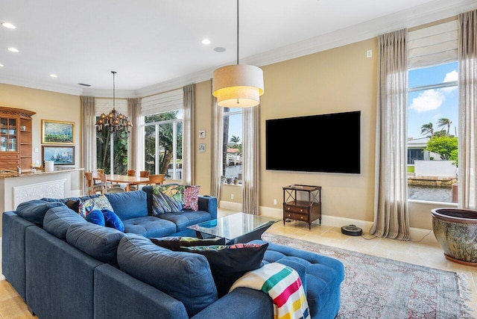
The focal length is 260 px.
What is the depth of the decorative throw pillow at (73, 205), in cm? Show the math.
Edge pixels: (65, 203), (79, 203)
Actual span ~ 15.6 cm
Span in pixels = 79 - 65 = 14 px
Distance = focal length * actual span / span in pixels = 260 * 15.6 / 14 = 289.7 cm
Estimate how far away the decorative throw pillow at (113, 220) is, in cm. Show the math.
Edge pixels: (103, 209), (123, 232)
Actual span ~ 32.5 cm
Span in pixels = sqrt((123 - 103)**2 + (232 - 209)**2) = 30 px
Distance = focal length * actual span / span in pixels = 260 * 32.5 / 30 = 281.7 cm
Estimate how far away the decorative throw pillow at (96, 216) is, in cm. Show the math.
Edge pixels: (86, 218), (104, 218)
Actual span ~ 18.4 cm
Span in pixels = 104 - 86 = 18 px
Distance = focal length * actual span / span in pixels = 260 * 18.4 / 18 = 265.8 cm
